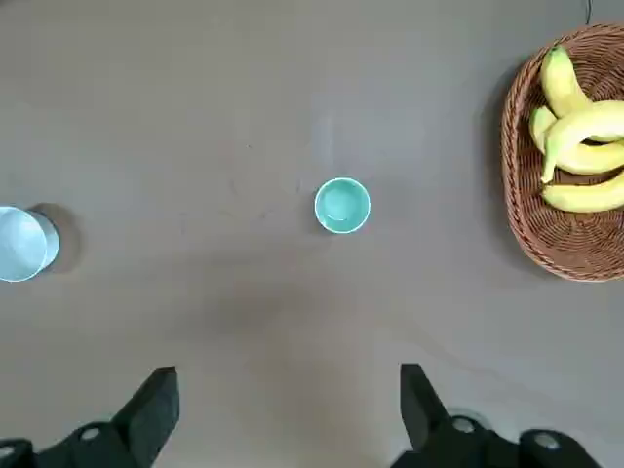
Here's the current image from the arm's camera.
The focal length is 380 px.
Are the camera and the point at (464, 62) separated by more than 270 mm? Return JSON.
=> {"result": true}
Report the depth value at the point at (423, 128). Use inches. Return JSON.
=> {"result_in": 23.0}
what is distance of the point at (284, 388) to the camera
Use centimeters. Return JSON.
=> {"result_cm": 65.3}
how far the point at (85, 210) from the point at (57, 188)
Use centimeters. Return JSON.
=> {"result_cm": 5.7}
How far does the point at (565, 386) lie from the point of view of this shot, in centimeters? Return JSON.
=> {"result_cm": 62.9}
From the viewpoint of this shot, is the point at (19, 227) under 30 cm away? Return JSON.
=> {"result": false}
